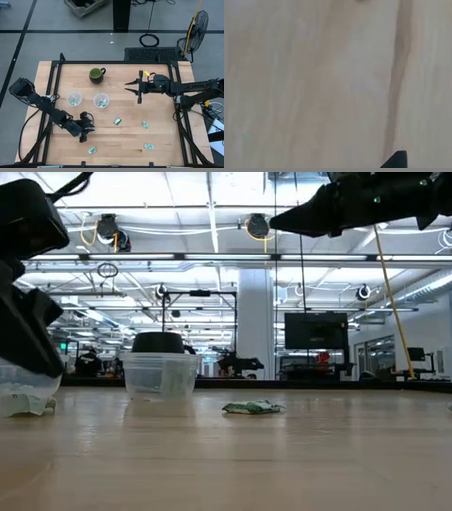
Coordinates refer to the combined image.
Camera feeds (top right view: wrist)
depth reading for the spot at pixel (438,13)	18.9 centimetres.
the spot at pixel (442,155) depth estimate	13.3 centimetres.
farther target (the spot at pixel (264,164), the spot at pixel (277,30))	The spot at pixel (277,30).
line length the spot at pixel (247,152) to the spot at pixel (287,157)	2.0 centimetres.
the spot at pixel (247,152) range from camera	14.8 centimetres.
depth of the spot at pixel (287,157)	14.3 centimetres.
